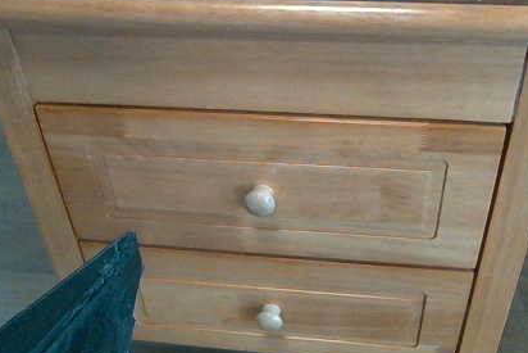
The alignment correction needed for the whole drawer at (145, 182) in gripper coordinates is 14.8 centimetres left and 20.1 centimetres down.
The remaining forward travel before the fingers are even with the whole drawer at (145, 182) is 29.8 centimetres.
